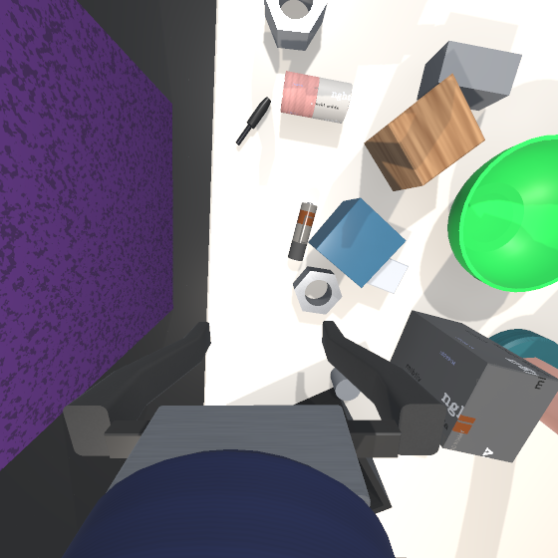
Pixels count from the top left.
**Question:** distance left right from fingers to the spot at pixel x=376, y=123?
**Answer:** Right: 8.9 centimeters.

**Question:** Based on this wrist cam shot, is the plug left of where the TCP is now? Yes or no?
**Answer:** Yes.

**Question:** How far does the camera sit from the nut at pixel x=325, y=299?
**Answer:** 23.7 centimeters.

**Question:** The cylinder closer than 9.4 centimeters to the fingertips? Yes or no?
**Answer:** No.

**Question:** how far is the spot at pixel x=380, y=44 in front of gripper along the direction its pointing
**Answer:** 10.2 centimeters.

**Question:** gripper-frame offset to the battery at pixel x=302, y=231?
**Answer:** Right: 2.8 centimeters, up: 5.4 centimeters, forward: 8.4 centimeters.

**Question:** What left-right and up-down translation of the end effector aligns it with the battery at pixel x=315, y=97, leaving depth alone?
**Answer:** Right: 3.4 centimeters, up: 15.2 centimeters.

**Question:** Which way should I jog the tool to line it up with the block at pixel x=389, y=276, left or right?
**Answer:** Right.

